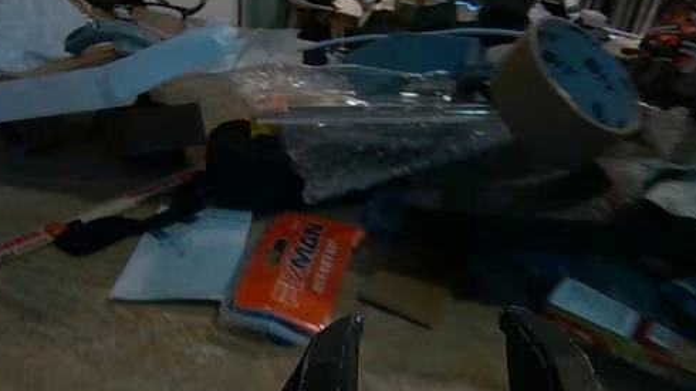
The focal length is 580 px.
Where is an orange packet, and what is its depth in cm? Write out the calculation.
Position in the image: (296, 273)
Endpoints: (252, 251), (342, 283)
Size in pixels = √((342 − 252)² + (283 − 251)²) = 96 px
Actual size ≈ 4.5 cm
Distance = focal length × actual size ÷ size in pixels = 580 × 4.5 ÷ 96 = 27.2 cm
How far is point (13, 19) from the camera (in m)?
0.354
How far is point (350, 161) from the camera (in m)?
0.303
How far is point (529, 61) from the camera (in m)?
0.293
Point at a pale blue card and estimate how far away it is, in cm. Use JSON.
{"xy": [188, 256], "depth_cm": 27.2}
